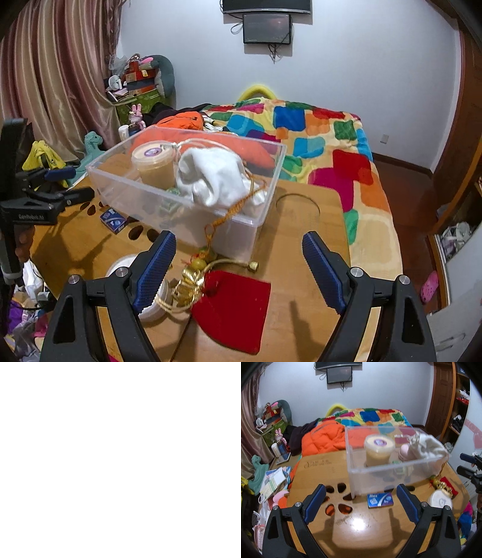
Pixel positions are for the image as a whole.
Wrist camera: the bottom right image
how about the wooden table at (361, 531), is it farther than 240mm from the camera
no
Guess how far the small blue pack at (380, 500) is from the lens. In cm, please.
15.4cm, roughly.
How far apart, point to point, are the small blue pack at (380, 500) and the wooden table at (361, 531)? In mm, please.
Around 66mm.
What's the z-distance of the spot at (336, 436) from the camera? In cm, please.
Its depth is about 34.7cm.
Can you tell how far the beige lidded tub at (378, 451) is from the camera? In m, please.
The depth is 0.172m.
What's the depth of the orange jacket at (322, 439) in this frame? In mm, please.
Somewhere near 337mm.
